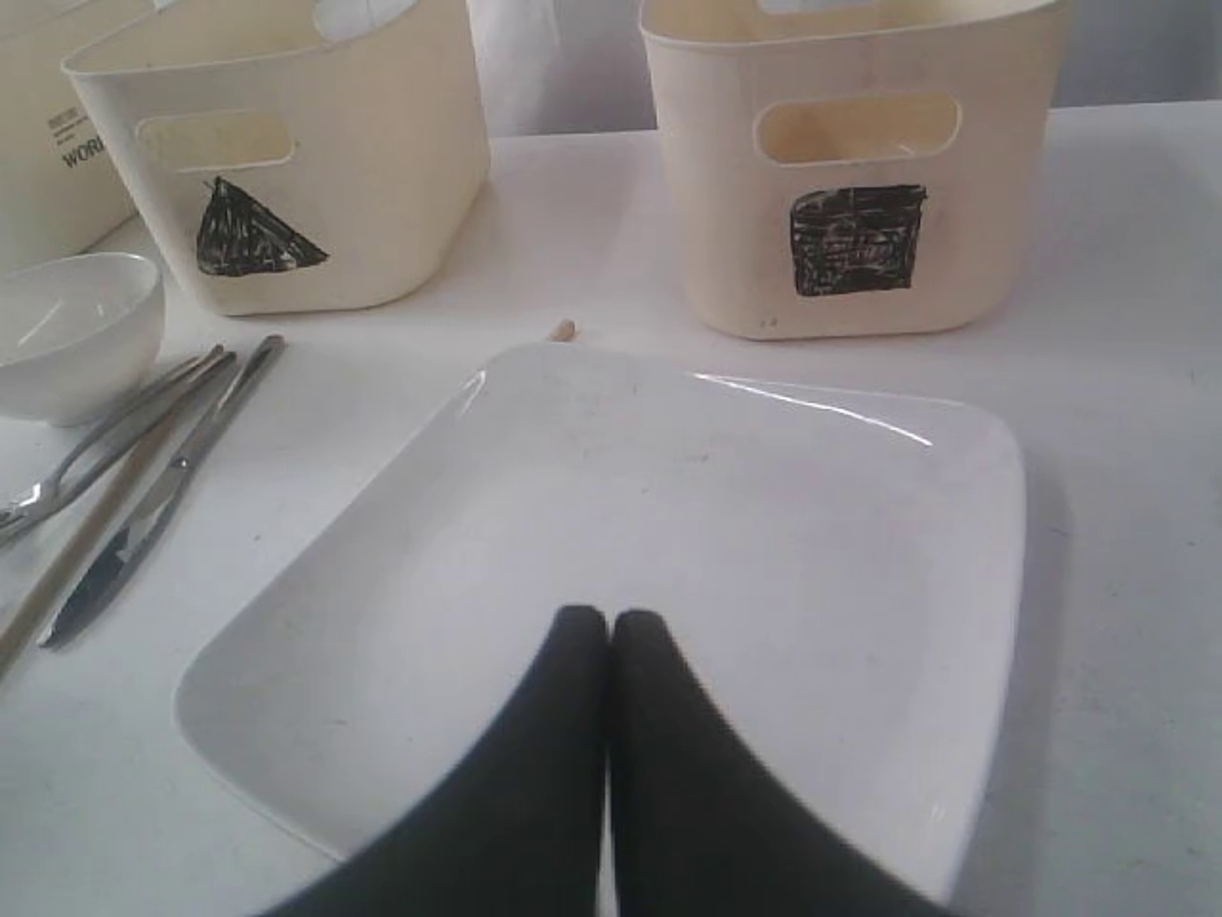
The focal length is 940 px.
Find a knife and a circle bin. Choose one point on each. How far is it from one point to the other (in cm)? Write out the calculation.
Knife: at (111, 568), depth ≈ 38.6 cm
Circle bin: at (829, 134), depth ≈ 55.1 cm
Offset in the image plane ≈ 40.0 cm
Depth offset = 55.1 - 38.6 = 16.5 cm
Straight-line distance = √(offset in the image plane² + depth offset²) = √(40.0² + 16.5²) = 43.3 cm
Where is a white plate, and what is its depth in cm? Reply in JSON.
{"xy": [821, 539], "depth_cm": 33.7}
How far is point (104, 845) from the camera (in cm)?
28.3
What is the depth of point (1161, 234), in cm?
47.2
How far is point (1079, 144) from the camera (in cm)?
56.9
